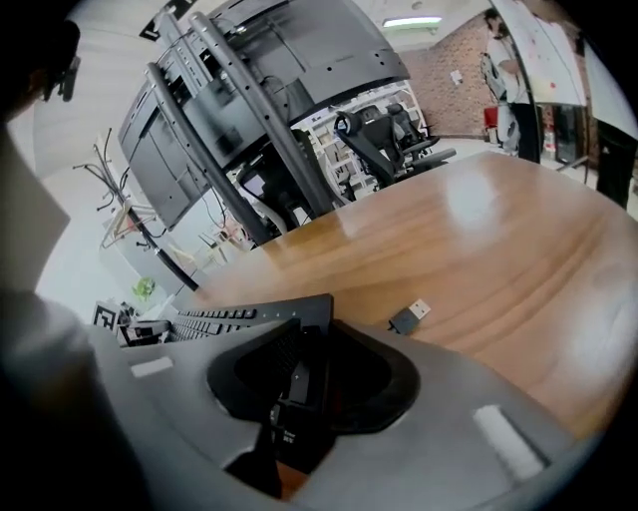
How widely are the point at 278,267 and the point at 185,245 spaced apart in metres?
1.91

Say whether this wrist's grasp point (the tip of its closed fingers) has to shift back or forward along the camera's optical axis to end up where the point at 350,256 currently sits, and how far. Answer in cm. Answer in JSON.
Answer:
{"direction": "forward", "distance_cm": 9.2}

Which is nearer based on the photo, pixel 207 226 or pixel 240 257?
pixel 240 257

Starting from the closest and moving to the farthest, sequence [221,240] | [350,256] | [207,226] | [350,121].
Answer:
[350,256] < [350,121] < [221,240] < [207,226]

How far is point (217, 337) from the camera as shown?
0.209 ft

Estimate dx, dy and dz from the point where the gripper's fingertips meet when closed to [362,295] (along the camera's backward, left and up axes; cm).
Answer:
(-3.9, -5.0, 0.9)

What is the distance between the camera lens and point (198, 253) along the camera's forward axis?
1553 mm

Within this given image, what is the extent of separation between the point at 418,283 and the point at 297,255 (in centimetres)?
20.3

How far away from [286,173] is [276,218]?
0.33m

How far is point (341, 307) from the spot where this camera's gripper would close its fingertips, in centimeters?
5.0

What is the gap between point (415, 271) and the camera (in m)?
0.13

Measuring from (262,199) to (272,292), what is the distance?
33.94 inches

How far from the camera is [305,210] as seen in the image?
87.4 centimetres

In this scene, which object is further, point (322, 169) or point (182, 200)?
point (322, 169)

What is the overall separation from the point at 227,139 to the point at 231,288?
427 mm

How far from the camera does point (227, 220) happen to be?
138.8 cm

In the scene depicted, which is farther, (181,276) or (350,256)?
(181,276)

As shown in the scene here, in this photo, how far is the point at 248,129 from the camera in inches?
13.12

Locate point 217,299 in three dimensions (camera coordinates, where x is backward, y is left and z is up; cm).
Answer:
(-31.3, 24.4, -11.4)

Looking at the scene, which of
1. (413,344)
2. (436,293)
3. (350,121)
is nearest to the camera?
(413,344)

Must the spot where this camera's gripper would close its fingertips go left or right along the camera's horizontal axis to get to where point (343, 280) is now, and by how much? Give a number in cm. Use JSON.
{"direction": "right", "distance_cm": 3.5}

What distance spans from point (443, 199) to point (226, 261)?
1.97m

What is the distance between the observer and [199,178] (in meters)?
0.41

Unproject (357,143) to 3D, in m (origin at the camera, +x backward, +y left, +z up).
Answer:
(-0.780, -0.228, 0.659)

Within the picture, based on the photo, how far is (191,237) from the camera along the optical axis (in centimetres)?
151.1

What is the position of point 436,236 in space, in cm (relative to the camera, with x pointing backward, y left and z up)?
(-14.8, -13.4, 1.9)

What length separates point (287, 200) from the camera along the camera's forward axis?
88.6 cm
